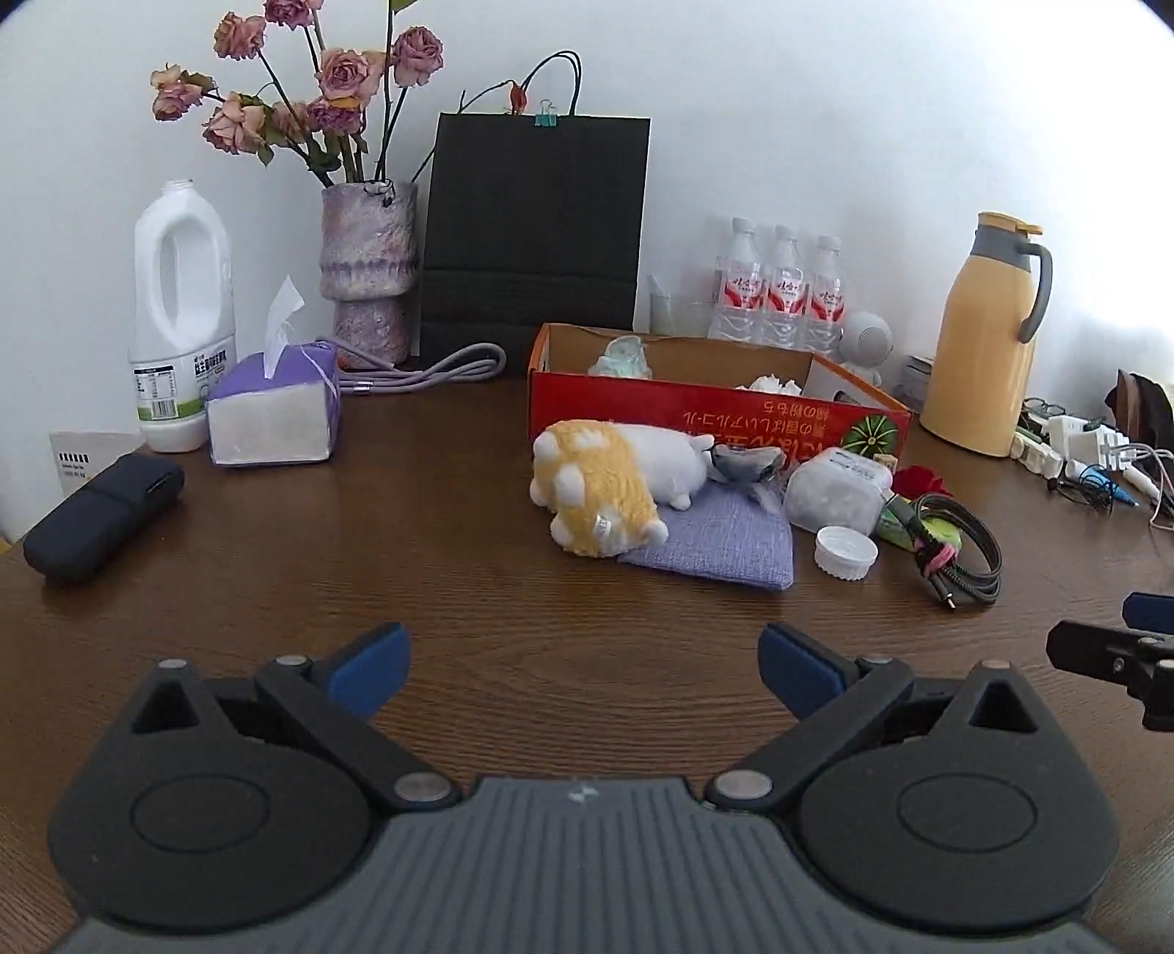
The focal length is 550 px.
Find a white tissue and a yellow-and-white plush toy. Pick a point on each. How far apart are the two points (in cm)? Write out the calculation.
White tissue: pixel (287, 303), depth ≈ 34.4 cm
Yellow-and-white plush toy: pixel (601, 478), depth ≈ 28.5 cm
Gap across the image ≈ 26.3 cm
Depth gap = 34.4 - 28.5 = 5.9 cm
Distance = √(gap across the image² + depth gap²) = √(26.3² + 5.9²) = 27.0 cm
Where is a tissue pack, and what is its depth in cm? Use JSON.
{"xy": [283, 419], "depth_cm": 36.4}
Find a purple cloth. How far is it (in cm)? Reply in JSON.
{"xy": [723, 538], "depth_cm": 31.1}
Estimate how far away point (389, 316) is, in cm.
63.1
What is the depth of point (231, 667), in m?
0.200
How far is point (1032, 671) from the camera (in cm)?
22.3
